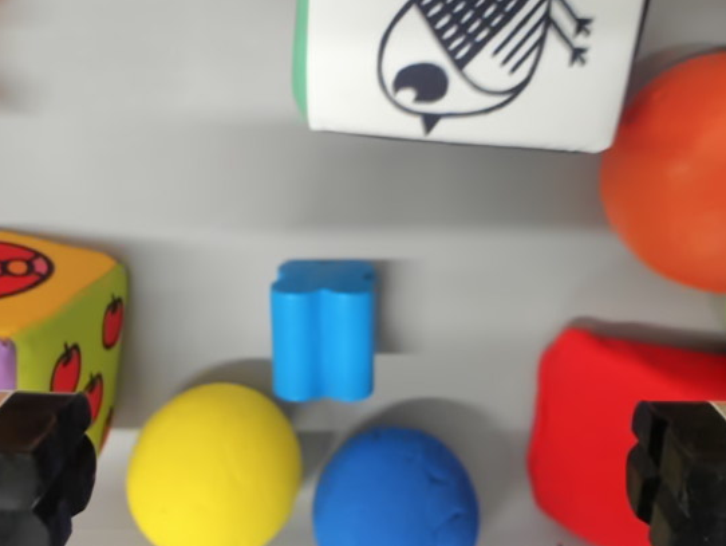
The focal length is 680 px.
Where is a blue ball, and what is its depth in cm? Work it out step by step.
Location: (394, 494)
Opposite edges: (316, 491), (473, 491)
Size in the image = 473 - 316 = 157 px
True size ~ 5.6 cm
Depth = focal length * true size / size in the image = 680 * 5.6 / 157 = 24.3 cm
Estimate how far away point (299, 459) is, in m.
0.248
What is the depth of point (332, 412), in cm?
27.6
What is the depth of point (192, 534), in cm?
22.2
